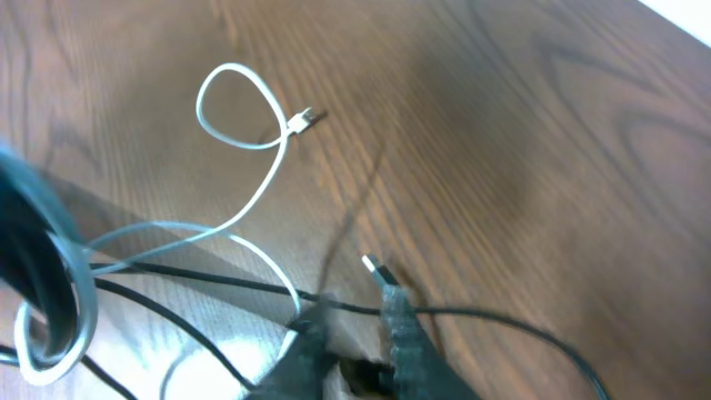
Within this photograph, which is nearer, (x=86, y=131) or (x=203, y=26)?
(x=86, y=131)

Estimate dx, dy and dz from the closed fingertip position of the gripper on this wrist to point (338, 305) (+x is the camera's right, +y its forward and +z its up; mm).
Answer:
(-10, 180, -47)

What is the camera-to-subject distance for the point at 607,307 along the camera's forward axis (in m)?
0.24

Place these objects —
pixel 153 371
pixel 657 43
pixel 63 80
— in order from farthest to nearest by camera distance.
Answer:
pixel 63 80, pixel 657 43, pixel 153 371

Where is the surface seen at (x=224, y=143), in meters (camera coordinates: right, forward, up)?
(-0.124, 0.353, 0.053)

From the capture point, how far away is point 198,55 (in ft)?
1.34

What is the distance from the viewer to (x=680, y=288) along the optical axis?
0.24 metres

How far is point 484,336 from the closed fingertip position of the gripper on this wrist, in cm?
19.1

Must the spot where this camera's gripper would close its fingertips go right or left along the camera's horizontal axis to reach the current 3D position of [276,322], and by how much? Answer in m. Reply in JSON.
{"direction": "left", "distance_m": 0.058}

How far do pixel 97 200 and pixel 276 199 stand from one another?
18.7cm

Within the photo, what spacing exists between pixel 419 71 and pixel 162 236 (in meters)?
0.28

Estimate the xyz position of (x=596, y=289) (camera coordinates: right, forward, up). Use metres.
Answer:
(0.171, 0.250, -0.064)

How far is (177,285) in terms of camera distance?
303 mm

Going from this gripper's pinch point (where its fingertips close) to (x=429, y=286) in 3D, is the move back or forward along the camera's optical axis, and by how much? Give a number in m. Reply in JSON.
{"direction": "forward", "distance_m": 0.174}

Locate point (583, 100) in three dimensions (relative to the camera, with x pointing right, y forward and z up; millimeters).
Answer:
(199, 307, 84)

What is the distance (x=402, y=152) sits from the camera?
12.46 inches

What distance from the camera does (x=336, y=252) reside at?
0.954ft

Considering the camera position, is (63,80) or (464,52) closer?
(464,52)

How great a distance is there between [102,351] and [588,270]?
1.250 ft

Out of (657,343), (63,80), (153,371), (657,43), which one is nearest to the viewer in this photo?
(657,343)

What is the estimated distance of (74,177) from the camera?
36.9 centimetres

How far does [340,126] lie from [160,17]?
29.9cm

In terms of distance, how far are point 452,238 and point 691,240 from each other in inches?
6.44

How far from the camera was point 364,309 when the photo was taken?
0.27m

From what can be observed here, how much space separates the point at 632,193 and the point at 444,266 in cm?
15.3

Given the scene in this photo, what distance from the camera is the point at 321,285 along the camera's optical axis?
0.28m

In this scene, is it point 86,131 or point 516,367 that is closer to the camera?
point 516,367
